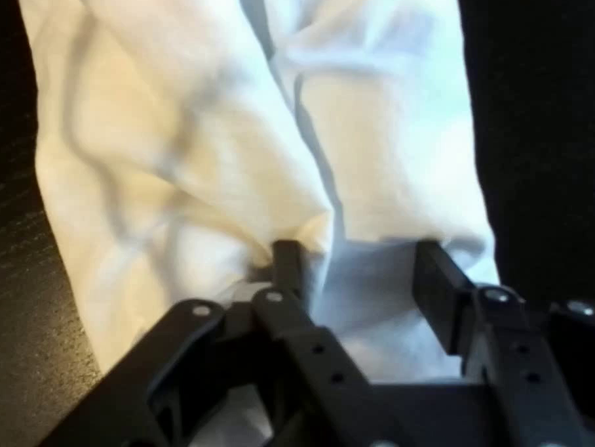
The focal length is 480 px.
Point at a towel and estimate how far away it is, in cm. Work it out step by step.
Pixel: (255, 114)
Edge pixels: (37, 178), (476, 178)
Size in the image = 476 - 37 = 439 px
Physical size ~ 15.0 cm
Depth = focal length * physical size / size in the image = 480 * 15.0 / 439 = 16.4 cm
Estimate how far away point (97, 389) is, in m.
0.092
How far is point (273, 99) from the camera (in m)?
0.152
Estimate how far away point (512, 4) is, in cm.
18.7
